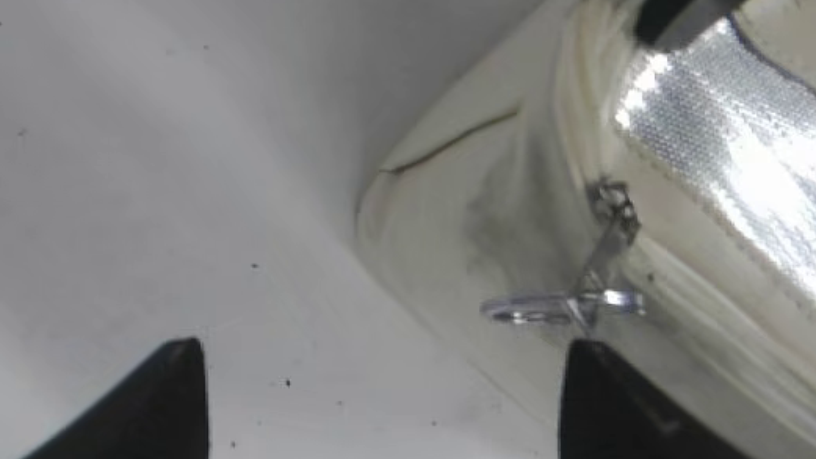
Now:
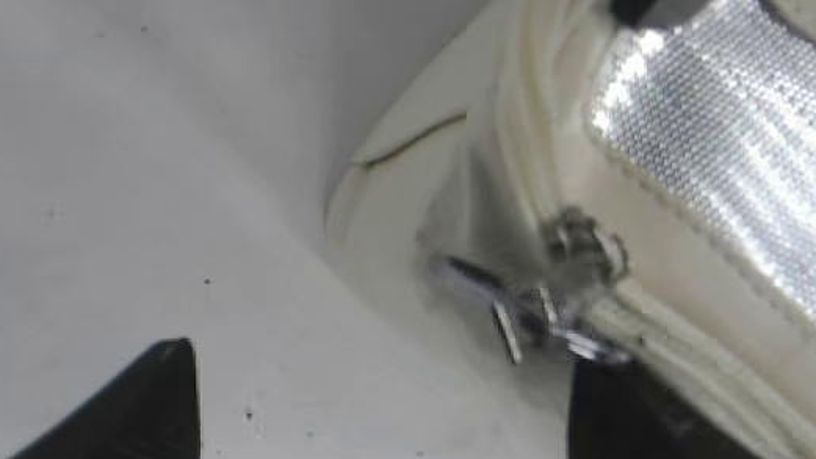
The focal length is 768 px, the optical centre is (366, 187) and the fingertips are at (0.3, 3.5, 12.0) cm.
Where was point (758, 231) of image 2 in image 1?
[740, 203]
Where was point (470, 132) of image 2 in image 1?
[527, 118]
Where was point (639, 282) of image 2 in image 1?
[648, 236]
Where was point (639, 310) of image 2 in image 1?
[649, 256]
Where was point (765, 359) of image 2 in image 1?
[747, 299]
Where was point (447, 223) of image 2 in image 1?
[499, 193]
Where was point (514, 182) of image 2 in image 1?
[567, 152]
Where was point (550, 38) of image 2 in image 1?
[595, 45]
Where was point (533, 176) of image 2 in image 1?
[582, 148]
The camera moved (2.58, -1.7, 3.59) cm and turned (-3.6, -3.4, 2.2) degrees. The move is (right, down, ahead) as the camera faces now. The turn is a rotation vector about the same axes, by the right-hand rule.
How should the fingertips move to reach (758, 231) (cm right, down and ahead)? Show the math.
In image 1: (740, 203)
Lens distortion: small
Without the rotation = (740, 203) rotated by (3.6, 3.4, -2.2) degrees = (798, 139)
Shift in y = 139 - 231 = -92 px
Pixels from centre = 139 - 187 = -48 px
Depth = (focal length * move down - pixels from centre * move ahead) / shift = (768 * (-1.7) - (-48) * 3.59) / (-92) = (-1305.6 - (-172.32)) / (-92) = -1133.28 / (-92) = 12.3 cm
Right of the camera = (x - centre x) * depth / focal length = (758 - 366) * 12.3 / 768 = 6.3 cm
Down from the camera = (y - centre y) * depth / focal length = (231 - 187) * 12.3 / 768 = 0.7 cm
From the fingertips = (right, down, depth) - fingertips = (6.3, 0.7, 12.3) - (0.3, 3.5, 12.0) = (6.0, -2.8, 0.3) cm
Would the fingertips close on that exact spot? no
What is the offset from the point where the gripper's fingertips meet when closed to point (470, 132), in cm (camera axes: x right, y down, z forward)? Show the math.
In image 1: (527, 118)
Lens distortion: small
Without the rotation = (527, 118) rotated by (3.6, 3.4, -2.2) degrees = (573, 60)
Shift in x = 573 - 470 = 103 px
Pixels from centre = 573 - 366 = 207 px
Depth = (focal length * move right - pixels from centre * move ahead) / shift = (768 * 2.58 - 207 * 3.59) / 103 = (1981.44 - 743.13) / 103 = 1238.31 / 103 = 12.0 cm
Right of the camera = (x - centre x) * depth / focal length = (470 - 366) * 12.0 / 768 = 1.6 cm
Down from the camera = (y - centre y) * depth / focal length = (132 - 187) * 12.0 / 768 = -0.9 cm
From the fingertips = (right, down, depth) - fingertips = (1.6, -0.9, 12.0) - (0.3, 3.5, 12.0) = (1.3, -4.4, 0.0) cm
Would the fingertips close on that exact spot? no
